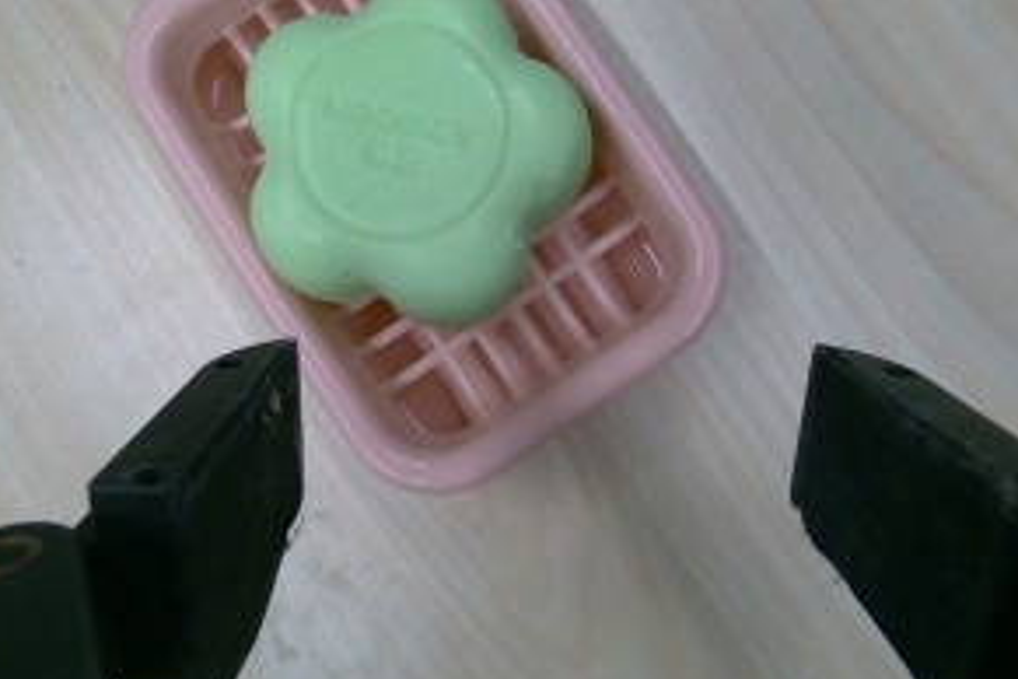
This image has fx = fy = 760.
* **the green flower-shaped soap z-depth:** 13.1 centimeters.
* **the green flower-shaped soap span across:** 6.2 centimeters.
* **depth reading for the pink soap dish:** 14.8 centimeters.
